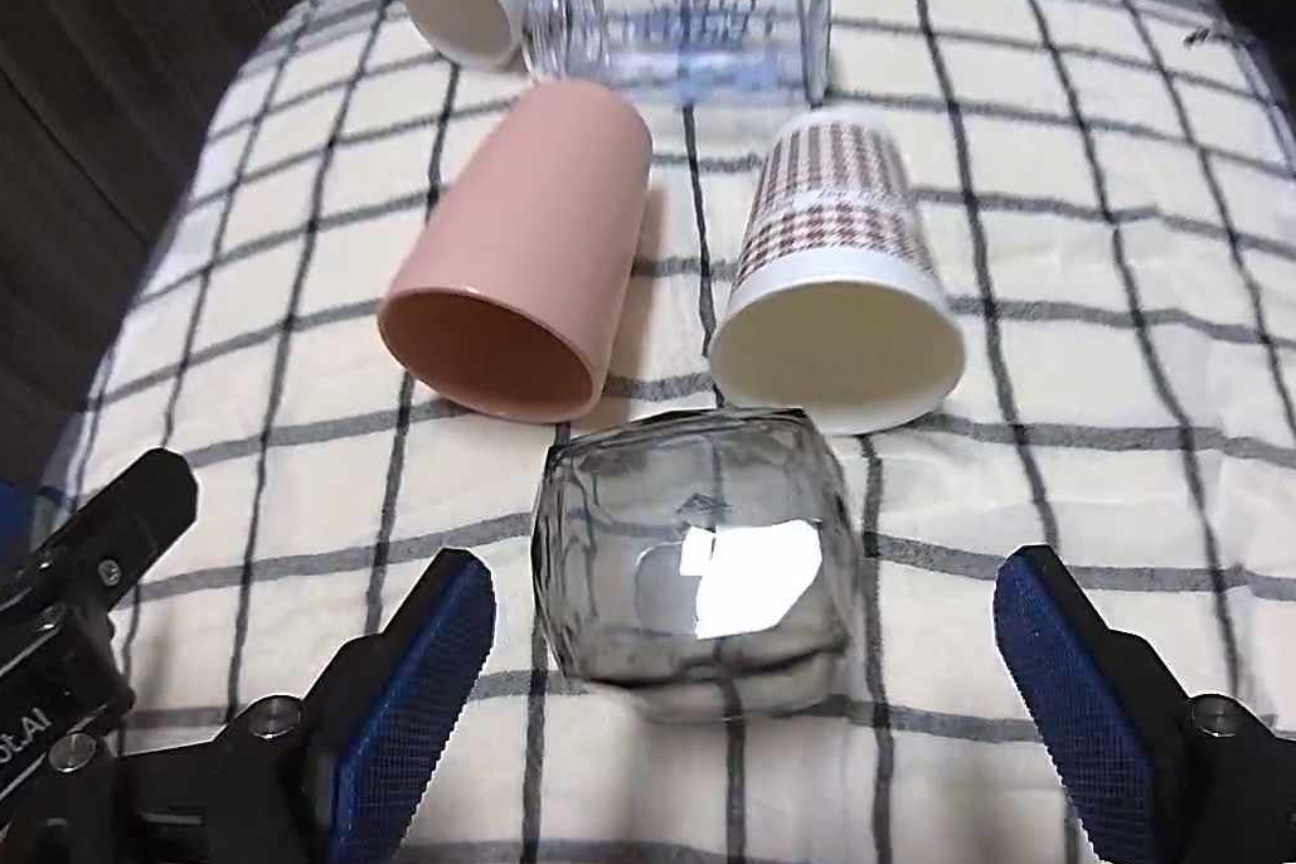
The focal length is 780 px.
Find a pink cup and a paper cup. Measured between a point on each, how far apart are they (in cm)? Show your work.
Pink cup: pixel (518, 257), depth ≈ 21.3 cm
Paper cup: pixel (840, 325), depth ≈ 21.2 cm
Offset across the image ≈ 9.3 cm
Depth offset = 21.3 - 21.2 = 0.1 cm
Straight-line distance = √(offset across the image² + depth offset²) = √(9.3² + 0.1²) = 9.3 cm
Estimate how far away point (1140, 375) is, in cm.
25.5
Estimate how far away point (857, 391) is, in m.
0.236
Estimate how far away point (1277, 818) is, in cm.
5.3
